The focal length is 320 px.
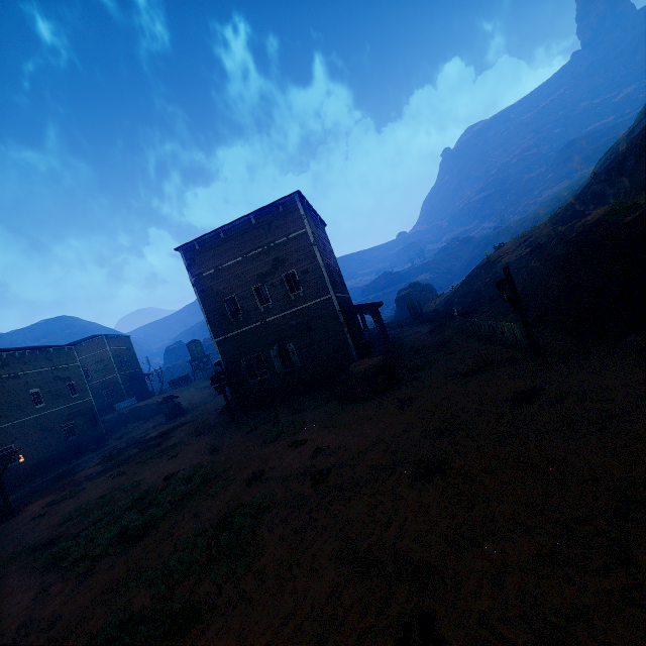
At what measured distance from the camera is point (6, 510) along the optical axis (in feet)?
55.5

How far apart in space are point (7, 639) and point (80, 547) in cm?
311

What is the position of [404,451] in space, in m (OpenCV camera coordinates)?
(1.96, 3.10, 7.79)

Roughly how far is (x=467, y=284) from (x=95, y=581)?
31.5 m

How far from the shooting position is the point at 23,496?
2117cm

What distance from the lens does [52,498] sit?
56.9 feet

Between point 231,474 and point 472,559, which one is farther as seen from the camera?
point 231,474

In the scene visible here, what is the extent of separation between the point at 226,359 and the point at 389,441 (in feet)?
44.8

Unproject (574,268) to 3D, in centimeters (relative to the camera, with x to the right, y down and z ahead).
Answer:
(938, -201, 1203)

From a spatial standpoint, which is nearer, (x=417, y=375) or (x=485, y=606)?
(x=485, y=606)

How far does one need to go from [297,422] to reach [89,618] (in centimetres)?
818

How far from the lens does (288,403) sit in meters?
18.1

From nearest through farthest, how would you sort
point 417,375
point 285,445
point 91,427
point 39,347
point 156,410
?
point 285,445 < point 417,375 < point 39,347 < point 91,427 < point 156,410

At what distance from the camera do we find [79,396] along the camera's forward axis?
33938 millimetres

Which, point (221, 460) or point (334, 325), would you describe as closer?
point (221, 460)

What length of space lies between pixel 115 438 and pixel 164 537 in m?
30.3

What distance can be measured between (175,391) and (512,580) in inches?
2056

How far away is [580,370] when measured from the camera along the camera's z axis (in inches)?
319

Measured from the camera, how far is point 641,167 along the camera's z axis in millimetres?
16156

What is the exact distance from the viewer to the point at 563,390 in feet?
24.8

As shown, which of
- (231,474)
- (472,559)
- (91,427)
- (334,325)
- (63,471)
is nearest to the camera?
(472,559)

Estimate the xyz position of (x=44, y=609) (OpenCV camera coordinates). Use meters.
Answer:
(-5.95, 6.13, 6.91)

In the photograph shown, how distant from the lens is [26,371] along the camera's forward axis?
2942 centimetres
